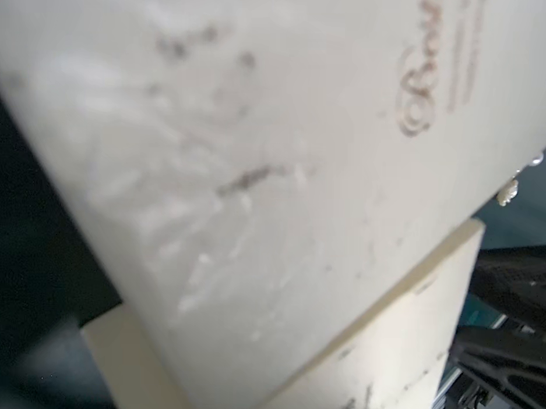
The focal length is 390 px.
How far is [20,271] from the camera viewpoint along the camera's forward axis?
0.214 feet

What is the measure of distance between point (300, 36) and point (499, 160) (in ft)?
0.160

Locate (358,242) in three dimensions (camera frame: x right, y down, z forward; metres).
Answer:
(0.012, 0.005, 0.055)

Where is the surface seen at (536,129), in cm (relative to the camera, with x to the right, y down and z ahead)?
(4.8, -1.3, 7.7)

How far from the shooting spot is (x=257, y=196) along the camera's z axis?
0.045m

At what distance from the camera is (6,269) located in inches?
2.51

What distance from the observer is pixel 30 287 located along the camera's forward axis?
0.067 m

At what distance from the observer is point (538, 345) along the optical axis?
0.127 m

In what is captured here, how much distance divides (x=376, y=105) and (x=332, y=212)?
0.043ft

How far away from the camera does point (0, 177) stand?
0.192 feet

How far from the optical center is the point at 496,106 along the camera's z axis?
65mm

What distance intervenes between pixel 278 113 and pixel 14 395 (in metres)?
0.075

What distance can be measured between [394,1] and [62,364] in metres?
0.083

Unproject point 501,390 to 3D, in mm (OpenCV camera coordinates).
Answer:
(88, 68, 152)

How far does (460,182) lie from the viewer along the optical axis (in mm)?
66

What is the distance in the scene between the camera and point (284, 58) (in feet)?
0.138
